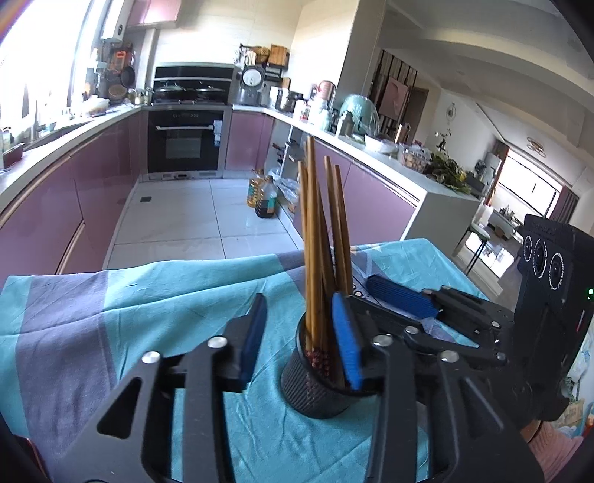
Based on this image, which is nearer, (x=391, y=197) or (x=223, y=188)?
(x=391, y=197)

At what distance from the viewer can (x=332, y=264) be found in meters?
0.174

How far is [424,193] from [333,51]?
5.470 feet

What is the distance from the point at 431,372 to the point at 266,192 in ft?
6.024

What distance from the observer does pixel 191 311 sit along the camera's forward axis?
0.243 meters

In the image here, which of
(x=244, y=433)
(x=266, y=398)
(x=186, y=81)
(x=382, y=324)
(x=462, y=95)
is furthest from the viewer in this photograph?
(x=462, y=95)

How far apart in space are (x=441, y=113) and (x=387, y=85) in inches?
61.68

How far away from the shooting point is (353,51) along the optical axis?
53.11 inches

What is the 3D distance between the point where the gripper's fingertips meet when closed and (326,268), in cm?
4.6

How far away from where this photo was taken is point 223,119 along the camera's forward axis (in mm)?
1954

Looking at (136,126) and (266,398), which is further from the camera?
(136,126)

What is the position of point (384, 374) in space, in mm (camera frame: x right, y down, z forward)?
(29, 46, 65)

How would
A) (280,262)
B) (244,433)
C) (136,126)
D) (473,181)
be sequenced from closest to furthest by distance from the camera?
(244,433)
(280,262)
(136,126)
(473,181)

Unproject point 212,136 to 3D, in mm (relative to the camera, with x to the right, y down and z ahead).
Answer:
(-871, -1045, 2019)

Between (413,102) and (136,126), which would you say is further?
(413,102)

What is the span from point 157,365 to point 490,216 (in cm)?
510.9

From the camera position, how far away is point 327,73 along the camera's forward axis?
1600mm

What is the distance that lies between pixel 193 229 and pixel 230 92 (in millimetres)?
1691

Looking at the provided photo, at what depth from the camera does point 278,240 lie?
1.699m

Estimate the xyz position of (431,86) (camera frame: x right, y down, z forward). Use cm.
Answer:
(266.9, -308.7, 323.6)

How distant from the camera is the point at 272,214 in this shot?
1901 mm

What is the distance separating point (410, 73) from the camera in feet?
9.806

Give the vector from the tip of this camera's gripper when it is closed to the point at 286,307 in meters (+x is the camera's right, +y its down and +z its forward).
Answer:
(-0.016, 0.053, 0.164)

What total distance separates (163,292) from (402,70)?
4.547 m

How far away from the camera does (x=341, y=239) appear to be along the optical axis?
18.1cm

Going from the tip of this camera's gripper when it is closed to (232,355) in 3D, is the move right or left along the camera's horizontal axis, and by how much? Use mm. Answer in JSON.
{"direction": "left", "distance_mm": 24}

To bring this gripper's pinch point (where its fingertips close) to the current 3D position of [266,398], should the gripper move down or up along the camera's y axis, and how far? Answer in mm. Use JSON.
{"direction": "down", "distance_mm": 126}
